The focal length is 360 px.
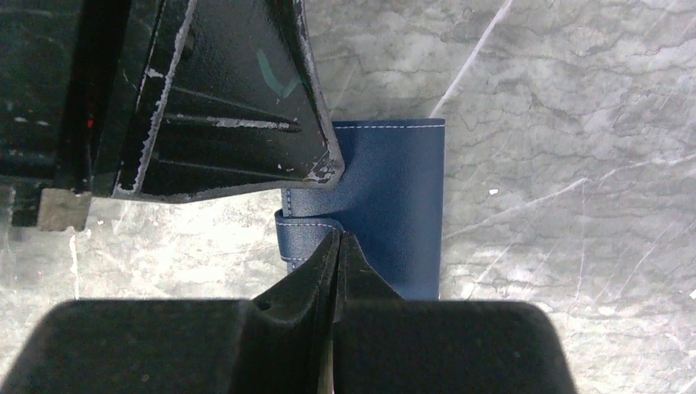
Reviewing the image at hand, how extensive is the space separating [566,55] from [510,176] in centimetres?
6.0

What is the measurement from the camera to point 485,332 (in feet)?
0.103

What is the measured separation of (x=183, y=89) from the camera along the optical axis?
89mm

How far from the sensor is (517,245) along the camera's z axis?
18.9 centimetres

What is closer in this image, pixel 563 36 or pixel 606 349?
pixel 563 36

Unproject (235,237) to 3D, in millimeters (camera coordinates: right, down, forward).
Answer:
(-62, 22, 187)

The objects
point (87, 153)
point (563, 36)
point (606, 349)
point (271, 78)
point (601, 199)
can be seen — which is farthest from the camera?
point (606, 349)

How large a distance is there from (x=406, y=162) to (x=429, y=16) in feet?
0.217

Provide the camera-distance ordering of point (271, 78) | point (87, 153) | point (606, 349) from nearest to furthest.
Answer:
1. point (87, 153)
2. point (271, 78)
3. point (606, 349)

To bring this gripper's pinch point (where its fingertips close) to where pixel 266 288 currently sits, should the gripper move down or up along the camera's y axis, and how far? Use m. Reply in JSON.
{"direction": "down", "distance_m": 0.033}

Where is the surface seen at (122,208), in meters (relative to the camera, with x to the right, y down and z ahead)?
(-0.119, 0.007, 0.182)

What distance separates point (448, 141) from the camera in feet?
0.567

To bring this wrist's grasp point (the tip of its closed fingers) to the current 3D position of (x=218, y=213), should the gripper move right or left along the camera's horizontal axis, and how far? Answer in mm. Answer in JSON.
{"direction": "left", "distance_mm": 64}

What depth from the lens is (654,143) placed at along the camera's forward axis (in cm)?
17.4

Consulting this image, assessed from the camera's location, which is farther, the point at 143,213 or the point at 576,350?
the point at 576,350

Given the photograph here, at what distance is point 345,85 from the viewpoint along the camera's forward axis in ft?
0.542

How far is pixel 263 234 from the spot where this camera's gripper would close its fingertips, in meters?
0.056

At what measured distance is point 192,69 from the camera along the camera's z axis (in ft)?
0.289

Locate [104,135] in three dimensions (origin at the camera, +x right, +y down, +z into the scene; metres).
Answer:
(-0.051, -0.012, 0.072)

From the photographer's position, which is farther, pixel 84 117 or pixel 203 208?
pixel 203 208

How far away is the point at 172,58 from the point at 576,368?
258 millimetres

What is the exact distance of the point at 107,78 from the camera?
0.068 meters

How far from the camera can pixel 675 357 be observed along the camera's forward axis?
21.1 cm

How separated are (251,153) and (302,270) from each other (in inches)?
1.62

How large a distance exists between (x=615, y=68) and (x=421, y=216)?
0.115 meters

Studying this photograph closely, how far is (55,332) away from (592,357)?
0.854ft

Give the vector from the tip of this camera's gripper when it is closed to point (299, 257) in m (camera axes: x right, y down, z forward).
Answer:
(-0.019, 0.010, 0.013)
